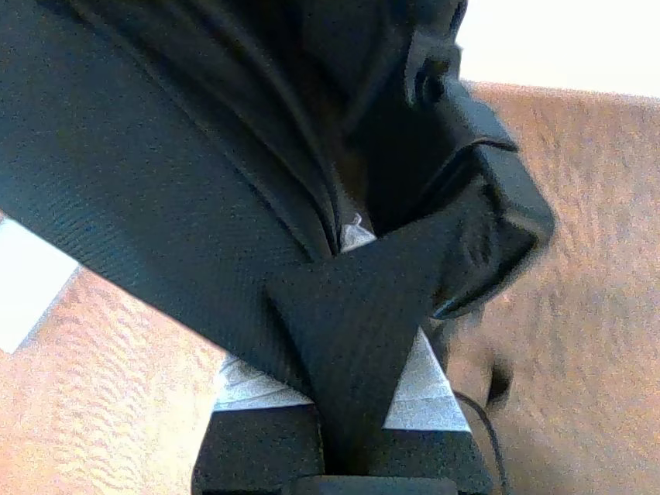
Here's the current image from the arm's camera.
Report the depth value at the spot at (536, 419).
A) 0.77 meters
B) 0.48 meters
A
Is the white tag at (10, 283) in excess of 0.34 meters from the lens?
A) No
B) Yes
B
Now find how far the white tag at (10, 283) is from the spot at (536, 419).
A) 0.75 meters
B) 0.35 meters
A
What's the as-the-crow-flies distance from the spot at (609, 62) to the spot at (487, 63)?
A) 0.14 meters
B) 0.05 meters
C) 0.08 meters
D) 0.25 meters
A
Report the point-to-point distance between the spot at (614, 343) and the spot at (142, 335).
A) 1.14 meters
B) 1.92 meters
C) 3.26 meters
D) 0.67 meters
D
Camera distance of the spot at (609, 62)?
A) 0.64 meters
B) 0.42 meters
A
